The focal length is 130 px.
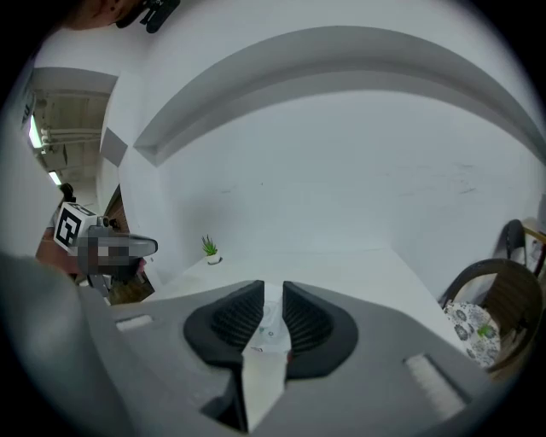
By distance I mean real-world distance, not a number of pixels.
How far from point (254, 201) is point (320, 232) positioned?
10.92 inches

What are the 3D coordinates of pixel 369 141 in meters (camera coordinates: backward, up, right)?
(-0.324, 0.250, 0.311)

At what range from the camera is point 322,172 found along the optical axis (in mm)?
401

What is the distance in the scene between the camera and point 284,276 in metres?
0.380

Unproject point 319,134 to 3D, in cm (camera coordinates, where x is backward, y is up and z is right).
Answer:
(-36.9, 27.7, 15.1)

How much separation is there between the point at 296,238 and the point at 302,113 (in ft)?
1.484

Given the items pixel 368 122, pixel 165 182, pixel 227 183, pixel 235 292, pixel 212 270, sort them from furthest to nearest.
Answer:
1. pixel 165 182
2. pixel 227 183
3. pixel 212 270
4. pixel 368 122
5. pixel 235 292

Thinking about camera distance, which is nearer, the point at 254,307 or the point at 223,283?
the point at 254,307

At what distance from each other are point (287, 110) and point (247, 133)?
16.9 centimetres

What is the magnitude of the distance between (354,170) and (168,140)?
38.42 inches

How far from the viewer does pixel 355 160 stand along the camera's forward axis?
356mm

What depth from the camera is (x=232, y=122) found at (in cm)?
44.4

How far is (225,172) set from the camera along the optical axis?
1.673 ft

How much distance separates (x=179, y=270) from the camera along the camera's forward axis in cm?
81.4

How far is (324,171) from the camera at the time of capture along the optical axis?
39.7cm

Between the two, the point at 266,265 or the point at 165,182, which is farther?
the point at 165,182

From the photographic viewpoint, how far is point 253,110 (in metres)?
0.407

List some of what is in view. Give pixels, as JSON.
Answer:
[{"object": "pack", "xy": [270, 327]}]
